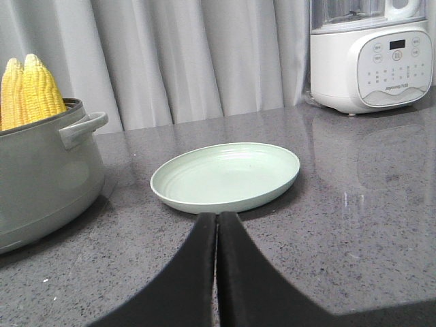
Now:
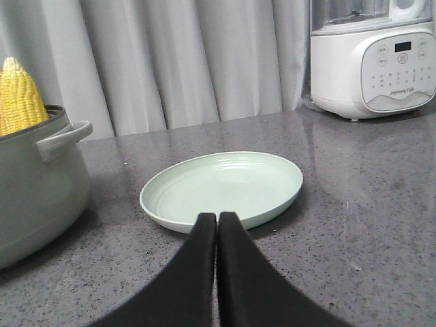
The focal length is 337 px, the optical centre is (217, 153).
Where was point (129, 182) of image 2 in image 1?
[138, 171]
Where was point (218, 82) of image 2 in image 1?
[222, 78]
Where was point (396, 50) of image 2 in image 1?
[391, 47]
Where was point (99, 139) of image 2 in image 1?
[109, 133]
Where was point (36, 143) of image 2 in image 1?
[58, 131]
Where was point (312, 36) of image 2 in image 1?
[312, 35]
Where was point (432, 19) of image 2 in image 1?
[426, 18]
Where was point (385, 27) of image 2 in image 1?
[381, 26]
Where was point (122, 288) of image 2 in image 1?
[137, 259]
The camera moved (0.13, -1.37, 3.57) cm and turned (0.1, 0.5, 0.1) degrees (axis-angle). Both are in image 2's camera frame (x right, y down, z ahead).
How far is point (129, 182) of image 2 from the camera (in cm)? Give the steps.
Match in image 1: (138, 171)
Lens distortion: small
Without the rotation = (138, 171) rotated by (-0.1, -0.5, -0.1) degrees = (135, 172)
Disparity in y = 172 - 182 = -10 px
Pixels from centre = 172 - 153 = 19 px
Depth = (focal length * move down - pixels from centre * move ahead) / disparity = (337 * (-1.37) - 19 * 3.57) / (-10) = (-461.69 - 67.83) / (-10) = -529.52 / (-10) = 53.0 cm
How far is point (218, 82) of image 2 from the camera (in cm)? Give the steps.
Match in image 1: (222, 78)
Lens distortion: small
Without the rotation = (222, 78) rotated by (-0.1, -0.5, -0.1) degrees = (219, 79)
Disparity in y = 79 - 82 = -3 px, too small to triangulate
Depth ≈ 80.2 cm
